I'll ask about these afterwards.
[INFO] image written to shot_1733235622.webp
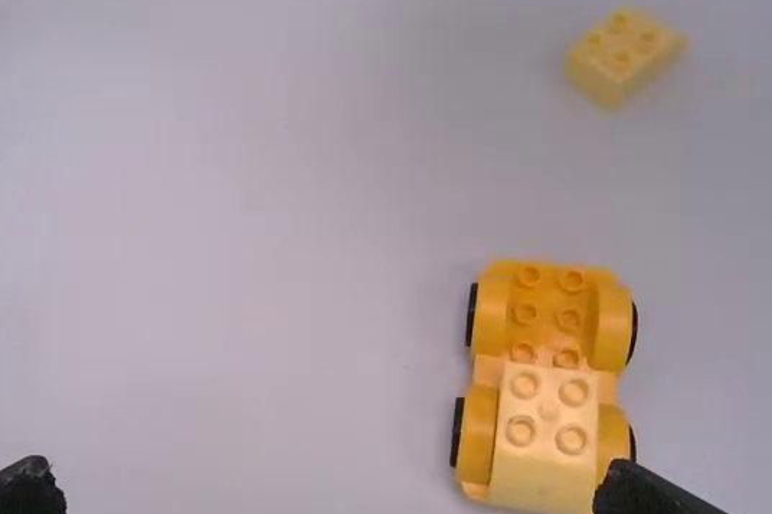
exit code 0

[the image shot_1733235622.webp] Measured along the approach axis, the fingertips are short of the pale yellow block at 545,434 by 3 in.
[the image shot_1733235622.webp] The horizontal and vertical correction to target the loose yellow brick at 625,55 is 5 in to the right and 2 in up.
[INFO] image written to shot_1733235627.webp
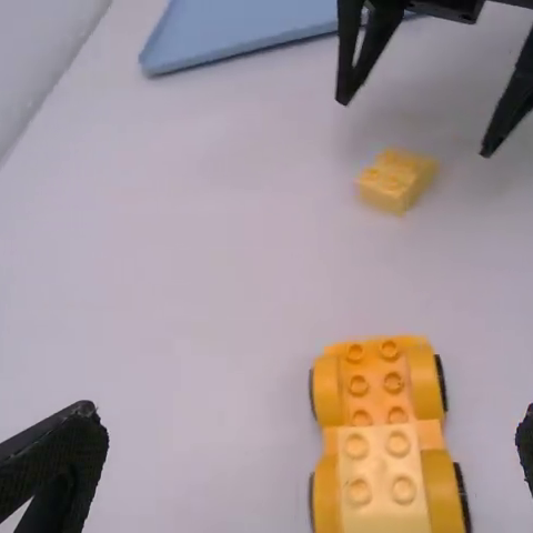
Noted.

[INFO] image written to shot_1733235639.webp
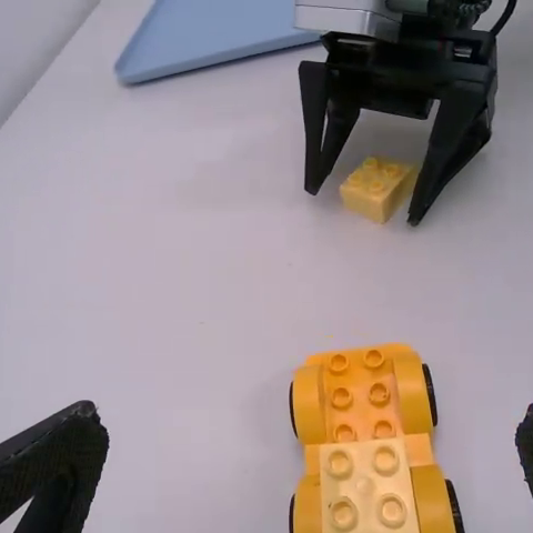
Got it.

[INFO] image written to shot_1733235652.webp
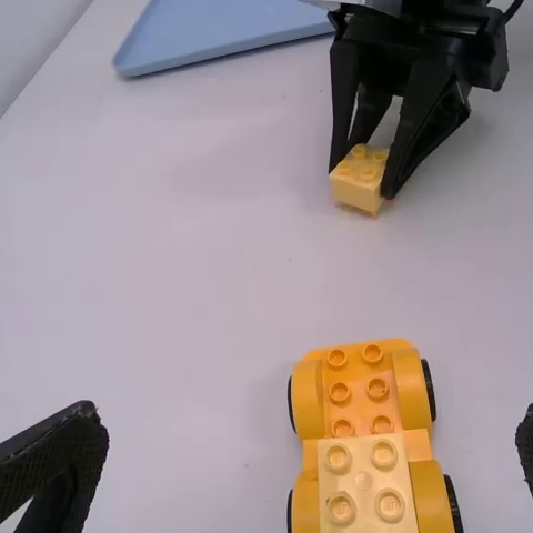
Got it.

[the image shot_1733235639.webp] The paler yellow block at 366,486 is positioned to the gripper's right.
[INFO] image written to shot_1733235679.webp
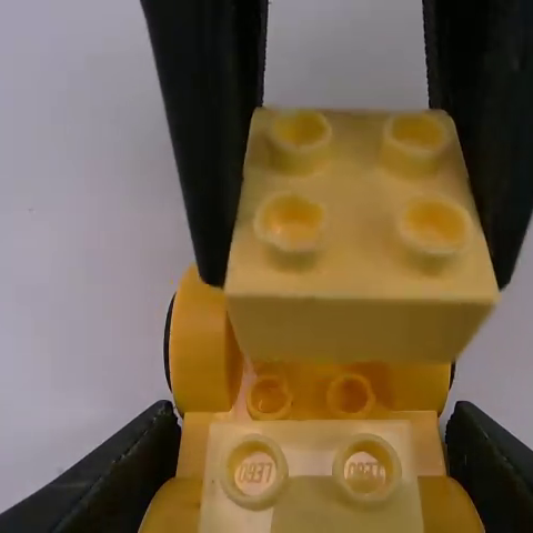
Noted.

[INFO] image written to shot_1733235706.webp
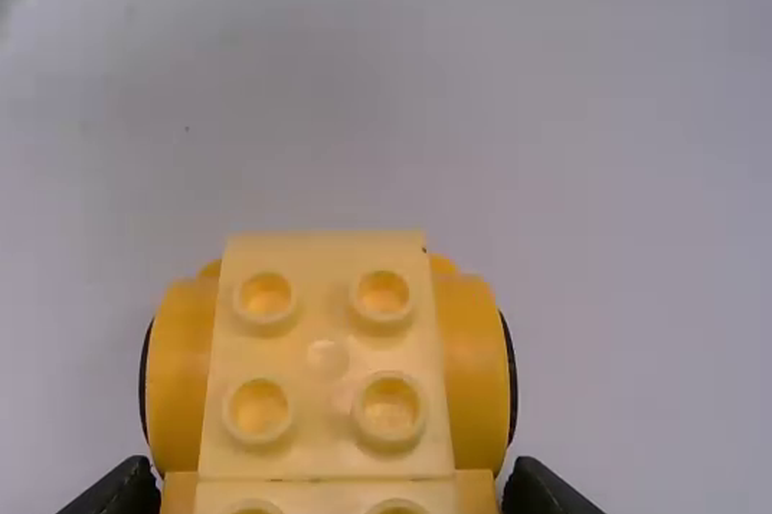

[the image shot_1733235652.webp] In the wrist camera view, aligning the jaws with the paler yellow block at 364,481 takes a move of 1 in to the right and 2 in down.
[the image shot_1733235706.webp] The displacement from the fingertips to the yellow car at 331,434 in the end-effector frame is 0 in to the right, 1 in up and 1 in back.
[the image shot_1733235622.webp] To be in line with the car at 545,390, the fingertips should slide 3 in to the right.
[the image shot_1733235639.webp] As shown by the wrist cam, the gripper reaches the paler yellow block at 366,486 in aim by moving down.
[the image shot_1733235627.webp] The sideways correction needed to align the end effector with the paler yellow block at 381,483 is 1 in to the right.
